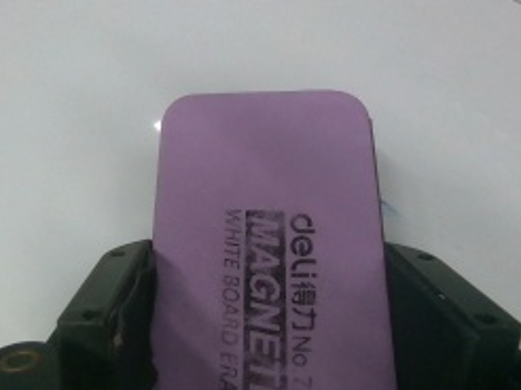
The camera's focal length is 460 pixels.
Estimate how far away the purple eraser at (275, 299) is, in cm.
8.4
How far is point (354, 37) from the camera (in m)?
0.152
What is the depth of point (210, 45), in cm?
15.6
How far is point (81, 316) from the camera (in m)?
0.068
